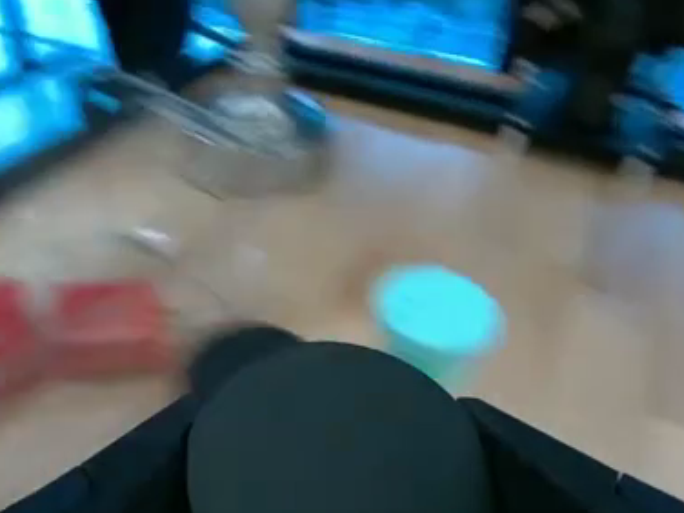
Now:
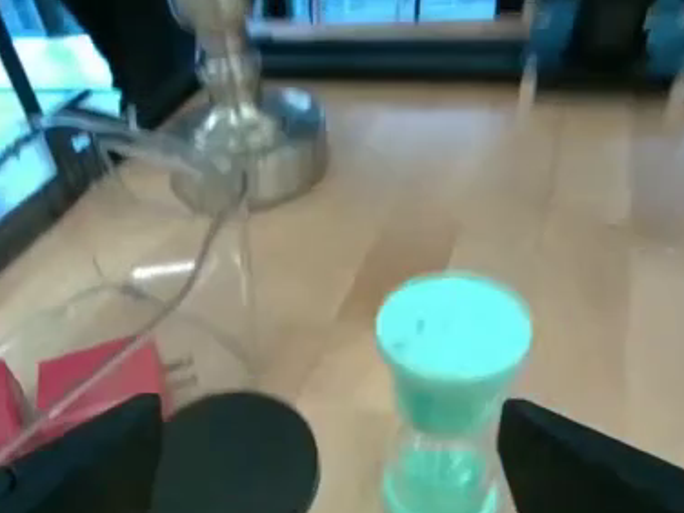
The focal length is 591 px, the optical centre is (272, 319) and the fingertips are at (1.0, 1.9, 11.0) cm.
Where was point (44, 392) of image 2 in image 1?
[58, 310]
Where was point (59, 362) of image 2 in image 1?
[71, 289]
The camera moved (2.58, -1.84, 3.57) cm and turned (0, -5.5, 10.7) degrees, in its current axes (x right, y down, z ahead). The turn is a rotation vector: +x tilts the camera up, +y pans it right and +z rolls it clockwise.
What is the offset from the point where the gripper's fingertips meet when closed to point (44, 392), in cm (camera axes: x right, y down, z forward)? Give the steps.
Match in image 1: (58, 310)
Lens distortion: small
With the camera's turn undone = (58, 310) rotated by (0, 5.5, -10.7) degrees = (122, 344)
Shift in x = 122 - 44 = 78 px
Pixels from centre = 122 - 272 = -150 px
Depth = (focal length × move right - pixels from centre × move ahead) / shift = (591 × 2.58 - (-150) × 3.57) / 78 = (1524.78 - (-535.5)) / 78 = 2060.28 / 78 = 26.4 cm
Right of the camera = (x - centre x) × depth / focal length = (44 - 272) × 26.4 / 591 = -10.2 cm
Down from the camera = (y - centre y) × depth / focal length = (392 - 319) × 26.4 / 591 = 3.3 cm
From the fingertips = (right, down, depth) - fingertips = (-10.2, 3.3, 26.4) - (1.0, 1.9, 11.0) = (-11.2, 1.4, 15.4) cm
Between the fingers? no
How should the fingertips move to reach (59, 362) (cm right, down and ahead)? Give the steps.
Match in image 1: (71, 289)
Lens distortion: small
With the camera's turn undone = (71, 289) rotated by (0, 5.5, -10.7) degrees = (130, 321)
Shift in x = 130 - 59 = 71 px
Pixels from centre = 130 - 272 = -142 px
Depth = (focal length × move right - pixels from centre × move ahead) / shift = (591 × 2.58 - (-142) × 3.57) / 71 = (1524.78 - (-506.94)) / 71 = 2031.72 / 71 = 28.6 cm
Right of the camera = (x - centre x) × depth / focal length = (59 - 272) × 28.6 / 591 = -10.3 cm
Down from the camera = (y - centre y) × depth / focal length = (362 - 319) × 28.6 / 591 = 2.1 cm
From the fingertips = (right, down, depth) - fingertips = (-10.3, 2.1, 28.6) - (1.0, 1.9, 11.0) = (-11.3, 0.2, 17.6) cm
Between the fingers? no
